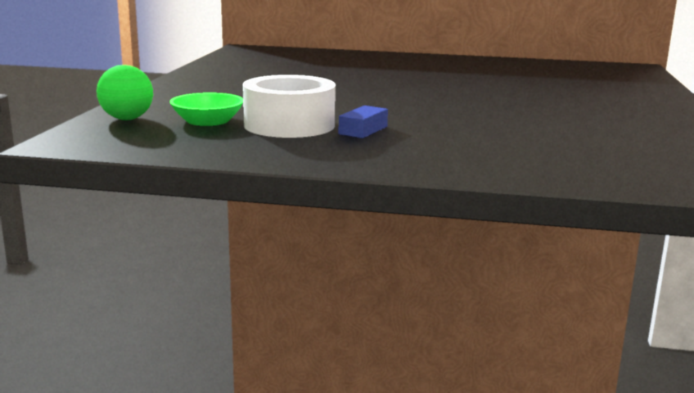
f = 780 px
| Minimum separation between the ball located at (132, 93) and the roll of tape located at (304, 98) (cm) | 11 |
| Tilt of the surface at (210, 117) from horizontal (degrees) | 52 |
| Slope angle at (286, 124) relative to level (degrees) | 90 |
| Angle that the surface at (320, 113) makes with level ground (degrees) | 90 |
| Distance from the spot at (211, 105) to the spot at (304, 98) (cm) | 15 |
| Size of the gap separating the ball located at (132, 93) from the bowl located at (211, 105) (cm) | 2 |
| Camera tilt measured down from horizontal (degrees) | 20 |
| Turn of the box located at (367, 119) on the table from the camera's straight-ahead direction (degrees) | 29 |
